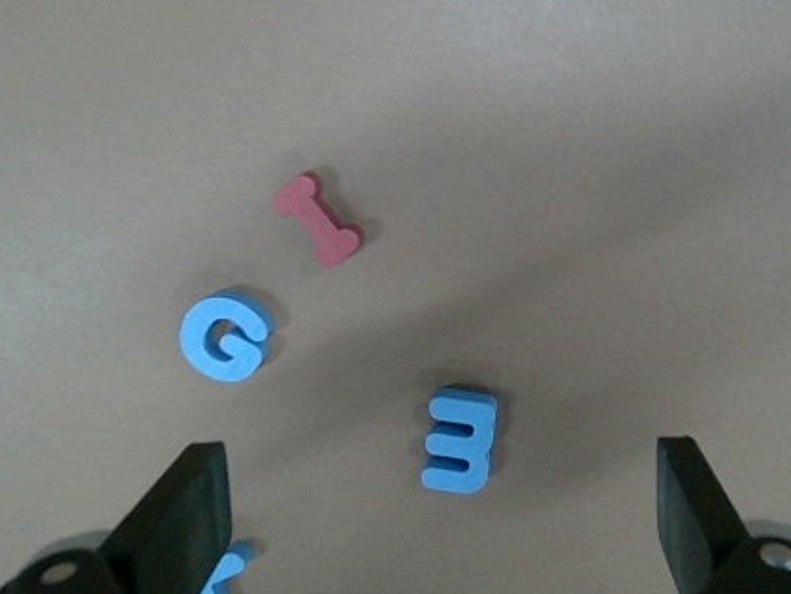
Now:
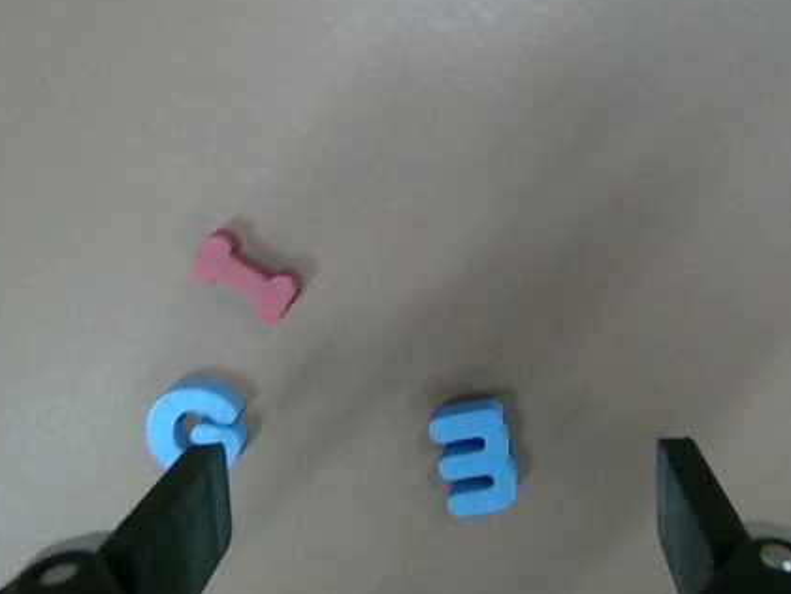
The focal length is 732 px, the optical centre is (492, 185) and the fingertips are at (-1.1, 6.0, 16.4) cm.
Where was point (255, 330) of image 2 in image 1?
[308, 268]
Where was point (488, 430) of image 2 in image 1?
[480, 421]
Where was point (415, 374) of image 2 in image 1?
[429, 355]
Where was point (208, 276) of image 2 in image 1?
[285, 208]
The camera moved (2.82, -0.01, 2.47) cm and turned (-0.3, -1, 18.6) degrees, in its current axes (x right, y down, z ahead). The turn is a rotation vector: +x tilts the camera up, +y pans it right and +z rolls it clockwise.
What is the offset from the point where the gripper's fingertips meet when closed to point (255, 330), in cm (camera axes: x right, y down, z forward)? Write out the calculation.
Match in image 1: (308, 268)
Lens distortion: small
With the camera's turn undone = (308, 268) rotated by (0.3, 1, -18.6) degrees = (357, 316)
Shift in x = 357 − 255 = 102 px
Pixels from centre = 357 − 492 = -135 px
Depth = (focal length × move right − pixels from centre × move ahead) / shift = (732 × 2.82 − (-135) × 2.47) / 102 = (2064.24 − (-333.45)) / 102 = 2397.69 / 102 = 23.5 cm
Right of the camera = (x − centre x) × depth / focal length = (255 − 492) × 23.5 / 732 = -7.6 cm
Down from the camera = (y − centre y) × depth / focal length = (330 − 185) × 23.5 / 732 = 4.7 cm
From the fingertips = (right, down, depth) − fingertips = (-7.6, 4.7, 23.5) − (-1.1, 6.0, 16.4) = (-6.5, -1.3, 7.1) cm
Between the fingers? no
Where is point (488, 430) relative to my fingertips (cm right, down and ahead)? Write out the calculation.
Match in image 1: (480, 421)
Lens distortion: small
With the camera's turn undone = (480, 421) rotated by (0.3, 1, -18.6) degrees = (568, 406)
Shift in x = 568 − 488 = 80 px
Pixels from centre = 568 − 492 = 76 px
Depth = (focal length × move right − pixels from centre × move ahead) / shift = (732 × 2.82 − 76 × 2.47) / 80 = (2064.24 − 187.72) / 80 = 1876.52 / 80 = 23.5 cm
Right of the camera = (x − centre x) × depth / focal length = (488 − 492) × 23.5 / 732 = -0.1 cm
Down from the camera = (y − centre y) × depth / focal length = (430 − 185) × 23.5 / 732 = 7.9 cm
From the fingertips = (right, down, depth) − fingertips = (-0.1, 7.9, 23.5) − (-1.1, 6.0, 16.4) = (1.0, 1.9, 7.1) cm
Between the fingers? no
